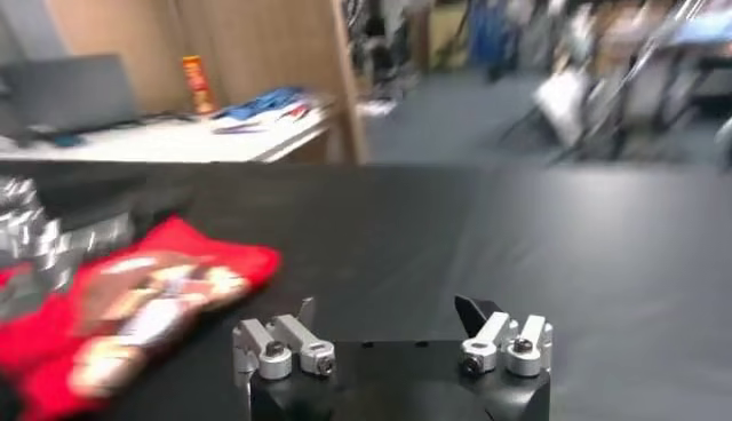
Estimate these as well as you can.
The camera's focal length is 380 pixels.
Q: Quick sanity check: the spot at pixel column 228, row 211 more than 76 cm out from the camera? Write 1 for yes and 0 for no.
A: 0
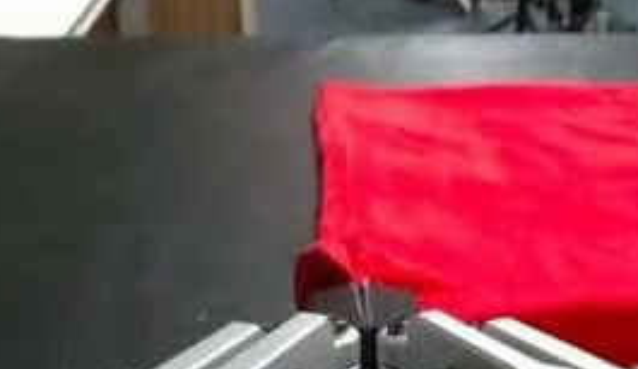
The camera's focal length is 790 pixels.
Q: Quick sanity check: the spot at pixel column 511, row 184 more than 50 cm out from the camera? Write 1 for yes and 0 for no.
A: 0
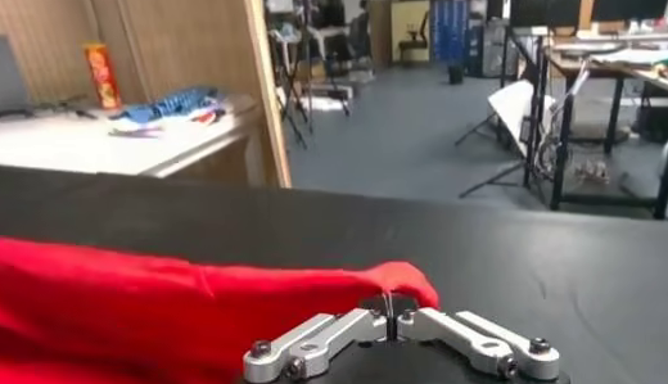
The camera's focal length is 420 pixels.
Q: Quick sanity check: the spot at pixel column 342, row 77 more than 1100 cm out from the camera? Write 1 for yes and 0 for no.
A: 0
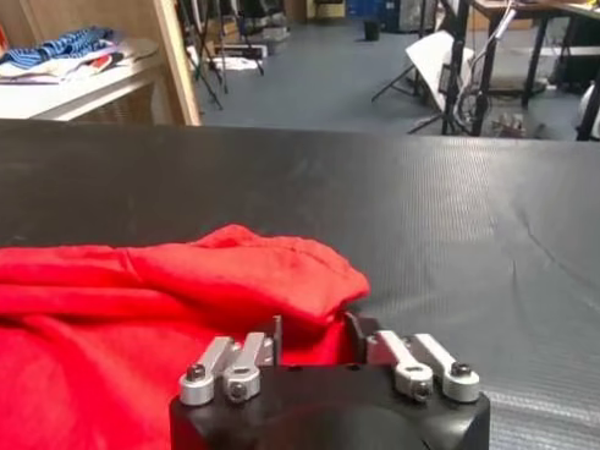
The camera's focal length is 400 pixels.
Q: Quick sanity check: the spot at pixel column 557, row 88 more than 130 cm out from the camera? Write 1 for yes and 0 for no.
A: 1
